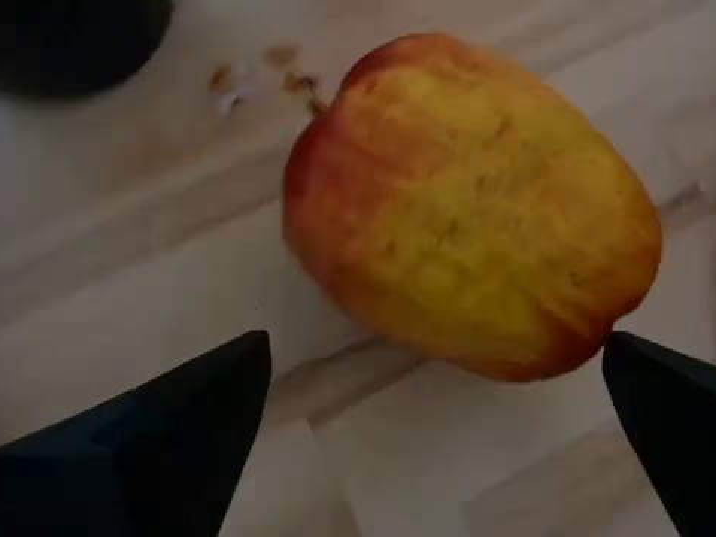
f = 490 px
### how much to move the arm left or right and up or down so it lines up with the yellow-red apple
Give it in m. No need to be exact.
0.00 m right and 0.03 m up, roughly.

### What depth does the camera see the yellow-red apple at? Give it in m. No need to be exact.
Somewhere near 0.09 m.

